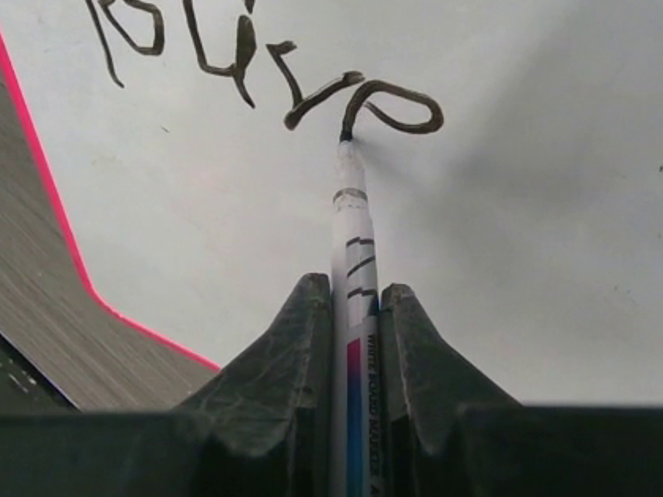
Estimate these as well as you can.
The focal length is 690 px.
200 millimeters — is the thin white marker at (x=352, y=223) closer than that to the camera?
yep
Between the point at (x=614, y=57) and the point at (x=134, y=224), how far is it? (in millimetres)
They're about 211 millimeters apart.
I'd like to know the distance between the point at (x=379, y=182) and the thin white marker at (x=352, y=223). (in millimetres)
approx 49 millimeters
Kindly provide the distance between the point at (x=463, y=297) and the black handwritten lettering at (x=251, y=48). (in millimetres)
Estimated: 101 millimeters.
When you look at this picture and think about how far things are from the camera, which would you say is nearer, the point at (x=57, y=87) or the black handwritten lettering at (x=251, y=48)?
The black handwritten lettering at (x=251, y=48) sits closer.
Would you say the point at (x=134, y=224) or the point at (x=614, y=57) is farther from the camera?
the point at (x=134, y=224)
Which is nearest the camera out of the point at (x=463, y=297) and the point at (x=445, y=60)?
The point at (x=445, y=60), it seems.
